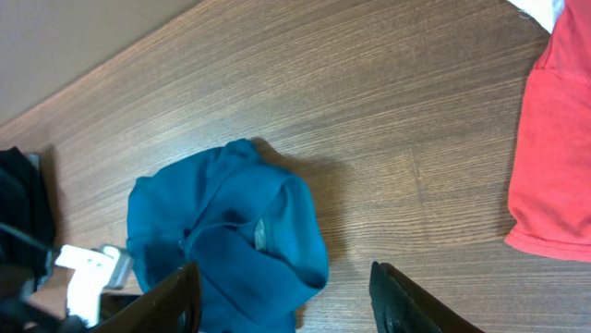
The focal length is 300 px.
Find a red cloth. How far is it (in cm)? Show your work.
Pixel: (550, 180)
Endpoints: (548, 46), (548, 256)
Size in the image = 256 − 46 = 210 px
True size ≈ 18.0 cm
Depth = focal length × true size ÷ size in the image = 300 × 18.0 ÷ 210 = 25.7 cm
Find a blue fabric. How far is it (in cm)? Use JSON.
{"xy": [220, 193], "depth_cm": 33.3}
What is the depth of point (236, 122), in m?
0.396
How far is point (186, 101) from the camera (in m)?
0.434
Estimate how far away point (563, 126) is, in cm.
25.3
